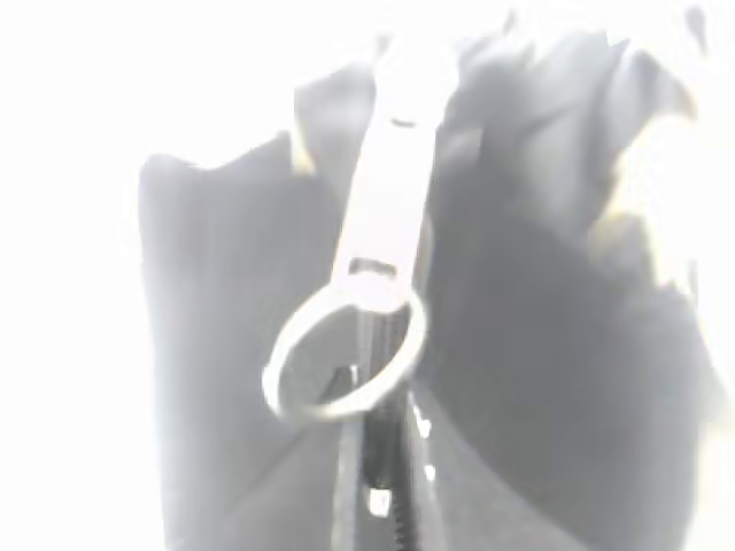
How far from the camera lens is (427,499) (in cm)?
7.2

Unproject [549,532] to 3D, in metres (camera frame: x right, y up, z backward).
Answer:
(0.020, -0.031, -0.065)

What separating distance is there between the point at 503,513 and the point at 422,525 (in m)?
0.01

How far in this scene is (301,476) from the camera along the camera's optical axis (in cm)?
7.7

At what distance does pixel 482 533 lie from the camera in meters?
0.06

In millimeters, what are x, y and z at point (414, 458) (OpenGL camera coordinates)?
(6, -29, -83)

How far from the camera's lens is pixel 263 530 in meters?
0.06

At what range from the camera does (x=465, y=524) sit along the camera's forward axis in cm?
6.6

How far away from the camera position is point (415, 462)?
83mm

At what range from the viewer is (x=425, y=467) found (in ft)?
0.26

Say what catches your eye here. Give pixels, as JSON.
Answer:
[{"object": "bag", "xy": [540, 264]}, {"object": "zipper", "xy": [385, 219]}]

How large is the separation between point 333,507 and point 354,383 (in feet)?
0.13

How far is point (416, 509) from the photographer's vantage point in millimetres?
71
